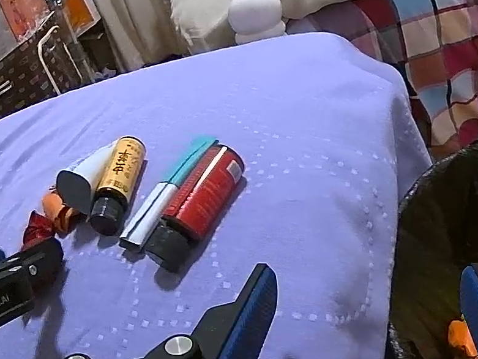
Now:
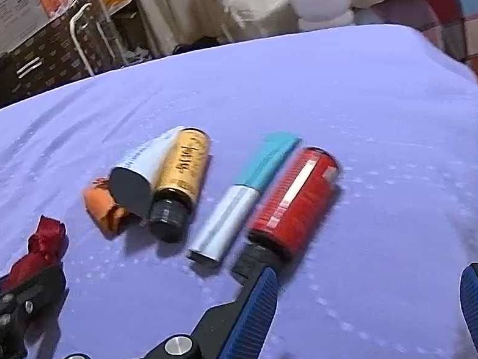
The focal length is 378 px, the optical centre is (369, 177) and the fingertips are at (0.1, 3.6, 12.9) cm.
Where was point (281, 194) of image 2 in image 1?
[191, 186]
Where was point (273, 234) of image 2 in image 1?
[181, 219]
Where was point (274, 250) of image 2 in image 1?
[183, 234]
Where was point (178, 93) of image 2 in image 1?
[125, 108]
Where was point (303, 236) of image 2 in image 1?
[208, 221]
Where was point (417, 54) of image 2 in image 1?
[336, 58]
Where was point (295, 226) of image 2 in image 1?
[200, 212]
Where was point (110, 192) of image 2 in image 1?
[59, 194]
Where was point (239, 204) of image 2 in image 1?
[160, 198]
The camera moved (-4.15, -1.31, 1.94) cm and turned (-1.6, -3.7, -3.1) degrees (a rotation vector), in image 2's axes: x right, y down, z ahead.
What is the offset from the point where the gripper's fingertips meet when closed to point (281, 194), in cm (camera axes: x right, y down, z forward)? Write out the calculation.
Same point in image 1: (191, 186)
Lens distortion: too large to triangulate
Estimated depth: about 16.5 cm
Right of the camera = (x - centre x) * depth / focal length = (281 - 369) * 16.5 / 378 = -3.8 cm
Down from the camera = (y - centre y) * depth / focal length = (194 - 177) * 16.5 / 378 = 0.7 cm
Offset = (right, down, depth) - fingertips = (-3.8, 0.7, 16.5) - (0.1, 3.6, 12.9) = (-3.9, -2.9, 3.6) cm
Between the fingers? no
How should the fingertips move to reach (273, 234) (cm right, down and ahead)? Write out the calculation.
Same point in image 1: (181, 219)
Lens distortion: too large to triangulate
Estimated depth: about 15.1 cm
Right of the camera = (x - centre x) * depth / focal length = (273 - 369) * 15.1 / 378 = -3.8 cm
Down from the camera = (y - centre y) * depth / focal length = (234 - 177) * 15.1 / 378 = 2.3 cm
Offset = (right, down, depth) - fingertips = (-3.8, 2.3, 15.1) - (0.1, 3.6, 12.9) = (-3.9, -1.3, 2.2) cm
Between the fingers? no
